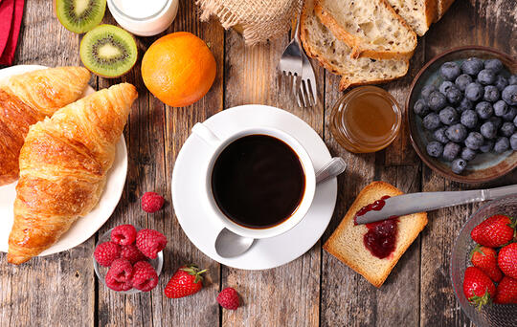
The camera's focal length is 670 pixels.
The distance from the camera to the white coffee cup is 55.1 centimeters.
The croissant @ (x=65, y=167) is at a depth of 57.9 centimeters.
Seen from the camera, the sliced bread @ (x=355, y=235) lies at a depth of 63.7 centimeters.
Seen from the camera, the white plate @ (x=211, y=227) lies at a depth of 60.2 centimeters.
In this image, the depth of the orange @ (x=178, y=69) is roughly 58.5 centimeters.
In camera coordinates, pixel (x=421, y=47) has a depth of 64.3 centimeters.
